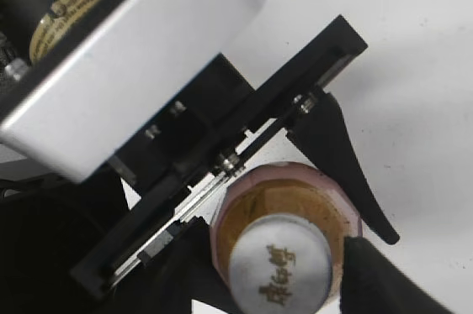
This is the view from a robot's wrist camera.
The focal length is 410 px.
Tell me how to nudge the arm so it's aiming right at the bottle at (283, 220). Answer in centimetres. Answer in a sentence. Shift 0.5 cm to the right and 1.6 cm up.
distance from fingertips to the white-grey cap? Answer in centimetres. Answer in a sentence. I'd put it at 0.9 cm.
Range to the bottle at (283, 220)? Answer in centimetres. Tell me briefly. Roughly 11.7 cm from the viewpoint.
